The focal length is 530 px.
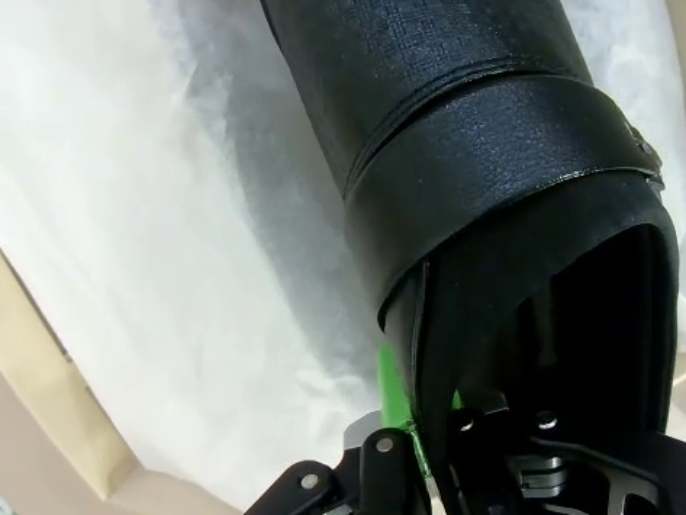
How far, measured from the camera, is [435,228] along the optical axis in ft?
0.293

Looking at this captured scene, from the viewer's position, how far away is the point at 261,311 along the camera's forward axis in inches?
7.33

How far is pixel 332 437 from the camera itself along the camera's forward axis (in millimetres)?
211

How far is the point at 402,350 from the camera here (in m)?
0.101

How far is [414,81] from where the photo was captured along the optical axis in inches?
3.72

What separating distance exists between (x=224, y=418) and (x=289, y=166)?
0.138 metres

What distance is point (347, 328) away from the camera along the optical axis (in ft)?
0.611

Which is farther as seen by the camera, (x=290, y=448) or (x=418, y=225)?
(x=290, y=448)

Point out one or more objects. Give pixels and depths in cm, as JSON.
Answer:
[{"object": "shoe", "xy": [435, 52], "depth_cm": 9.3}]

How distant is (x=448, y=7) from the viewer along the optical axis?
0.093 m

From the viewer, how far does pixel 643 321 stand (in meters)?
0.104

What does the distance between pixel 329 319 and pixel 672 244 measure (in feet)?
0.389

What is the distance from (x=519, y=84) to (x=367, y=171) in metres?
0.034

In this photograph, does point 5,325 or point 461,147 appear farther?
point 5,325

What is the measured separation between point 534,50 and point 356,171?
0.044 meters

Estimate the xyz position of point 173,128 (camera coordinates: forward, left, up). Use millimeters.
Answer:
(162, 55, 42)

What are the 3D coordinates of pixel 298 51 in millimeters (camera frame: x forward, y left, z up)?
(112, 10, 46)

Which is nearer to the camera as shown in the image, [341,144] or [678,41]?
[341,144]
